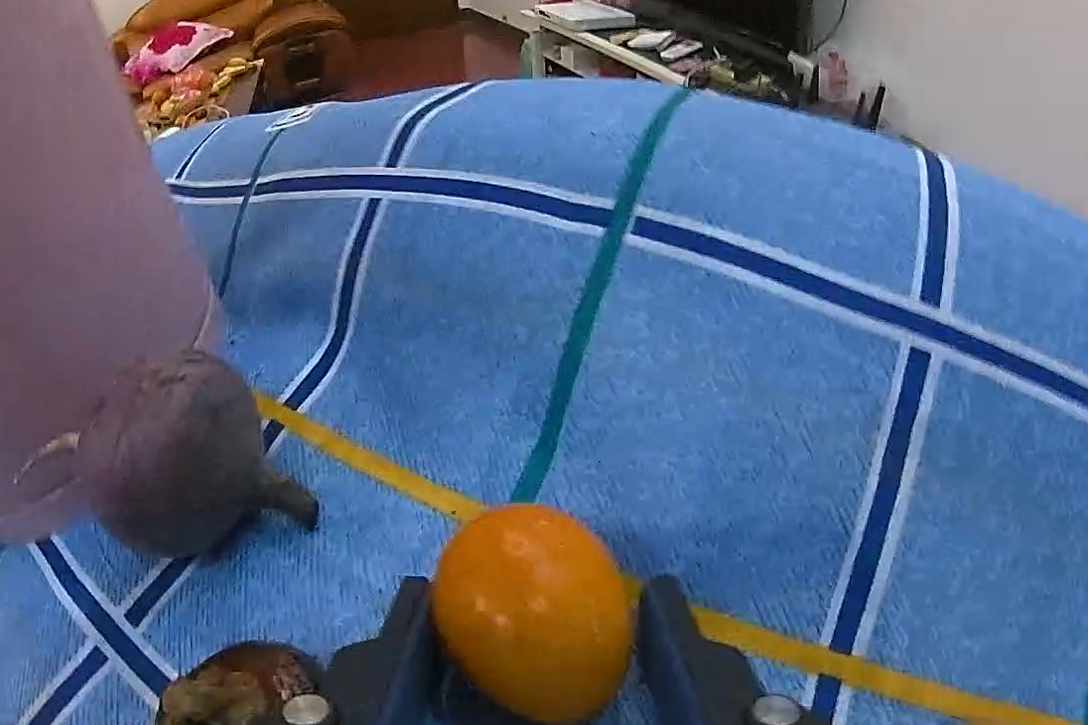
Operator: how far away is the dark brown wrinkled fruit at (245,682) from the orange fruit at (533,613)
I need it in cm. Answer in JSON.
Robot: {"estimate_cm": 5.4}
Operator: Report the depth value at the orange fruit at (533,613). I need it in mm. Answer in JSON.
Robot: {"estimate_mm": 97}
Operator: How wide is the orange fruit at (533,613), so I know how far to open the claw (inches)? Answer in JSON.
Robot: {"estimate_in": 1.6}
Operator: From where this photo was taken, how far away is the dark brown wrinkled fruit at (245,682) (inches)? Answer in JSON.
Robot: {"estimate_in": 3.7}
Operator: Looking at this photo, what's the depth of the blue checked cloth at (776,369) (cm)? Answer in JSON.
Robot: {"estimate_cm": 13.0}
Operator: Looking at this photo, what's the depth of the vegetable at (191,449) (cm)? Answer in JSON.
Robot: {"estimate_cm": 11.7}
